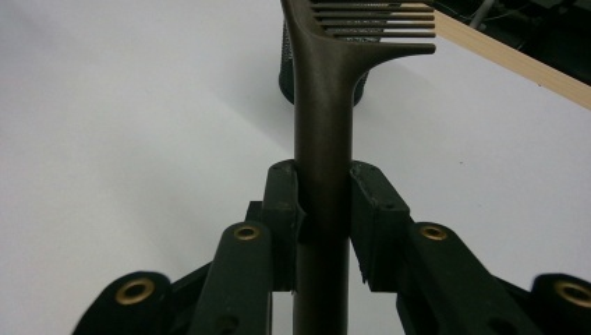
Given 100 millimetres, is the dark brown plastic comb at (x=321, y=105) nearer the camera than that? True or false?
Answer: True.
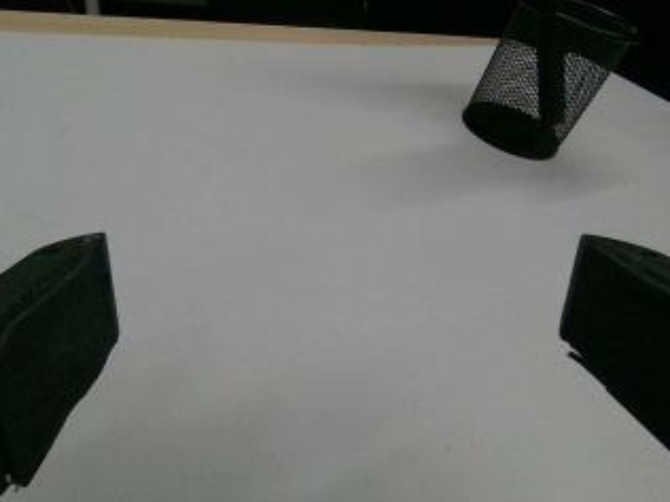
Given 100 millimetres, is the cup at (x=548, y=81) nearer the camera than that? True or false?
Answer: False.
